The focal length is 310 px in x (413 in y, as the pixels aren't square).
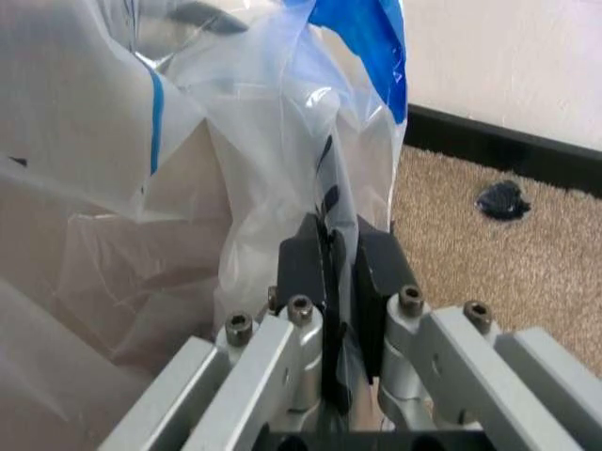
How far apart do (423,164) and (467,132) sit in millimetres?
62

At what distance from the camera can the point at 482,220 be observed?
0.393 m

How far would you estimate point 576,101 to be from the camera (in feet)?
1.089

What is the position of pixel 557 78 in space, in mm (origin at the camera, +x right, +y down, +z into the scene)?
(278, -118, 325)

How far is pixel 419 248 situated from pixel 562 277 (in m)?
0.159

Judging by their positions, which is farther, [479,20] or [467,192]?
[467,192]

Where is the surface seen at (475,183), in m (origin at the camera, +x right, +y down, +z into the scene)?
(0.242, -0.044, 0.413)

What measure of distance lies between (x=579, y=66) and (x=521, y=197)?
12.6cm

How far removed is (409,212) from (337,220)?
33.1cm

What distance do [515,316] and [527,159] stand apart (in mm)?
156

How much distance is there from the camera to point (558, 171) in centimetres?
38.5

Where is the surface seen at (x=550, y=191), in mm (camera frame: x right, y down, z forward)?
(331, -35, 396)

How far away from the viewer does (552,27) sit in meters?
0.299

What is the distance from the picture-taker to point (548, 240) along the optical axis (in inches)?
14.68

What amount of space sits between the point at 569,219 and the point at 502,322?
0.146 meters

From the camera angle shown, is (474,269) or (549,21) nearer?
(549,21)

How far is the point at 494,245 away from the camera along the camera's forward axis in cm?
37.9

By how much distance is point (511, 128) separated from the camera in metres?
0.379

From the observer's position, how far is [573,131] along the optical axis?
35.2cm

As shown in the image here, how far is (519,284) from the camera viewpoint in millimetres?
357
